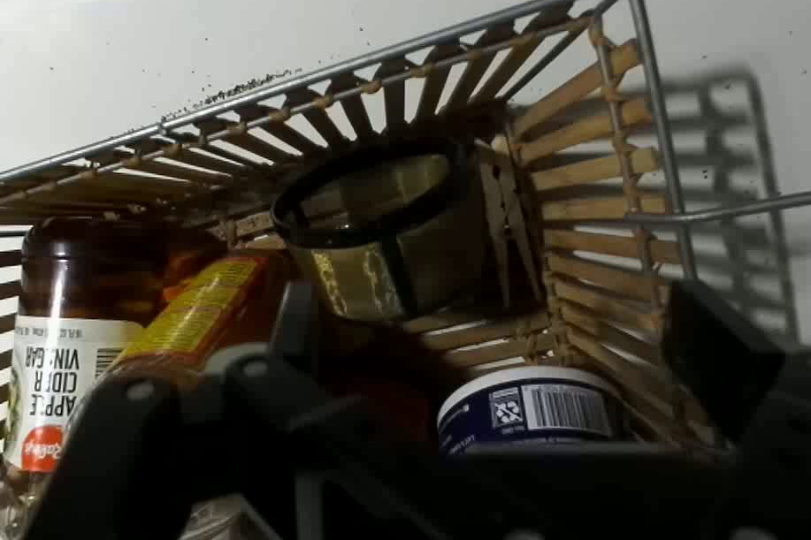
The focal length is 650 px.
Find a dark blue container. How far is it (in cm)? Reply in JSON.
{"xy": [527, 412], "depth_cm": 25.7}
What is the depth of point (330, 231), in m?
0.249
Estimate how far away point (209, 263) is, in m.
0.337
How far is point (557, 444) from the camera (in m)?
0.246
